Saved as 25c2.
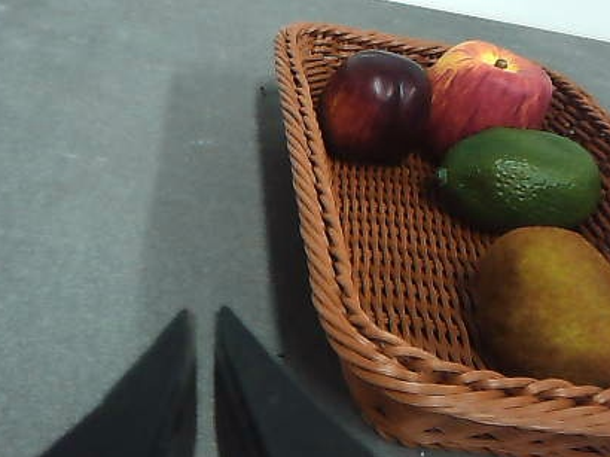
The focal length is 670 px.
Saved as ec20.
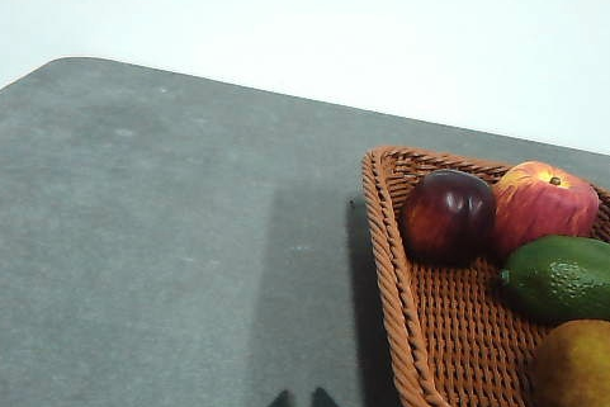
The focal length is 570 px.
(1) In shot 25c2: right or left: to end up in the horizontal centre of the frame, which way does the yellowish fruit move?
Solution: left
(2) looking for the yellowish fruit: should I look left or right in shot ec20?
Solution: right
